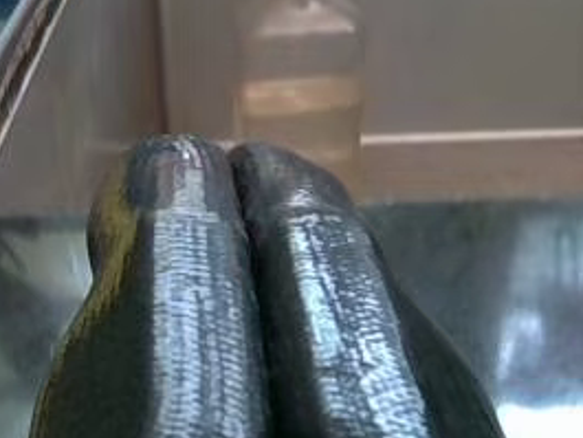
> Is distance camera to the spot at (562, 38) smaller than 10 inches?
No
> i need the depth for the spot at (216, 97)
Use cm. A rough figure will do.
About 56 centimetres.
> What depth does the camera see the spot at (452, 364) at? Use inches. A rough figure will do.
Close to 3 inches.
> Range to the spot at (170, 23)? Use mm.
Estimated at 535 millimetres.
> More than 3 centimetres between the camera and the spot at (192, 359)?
Yes
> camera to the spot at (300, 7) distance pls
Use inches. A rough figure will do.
19 inches from the camera.
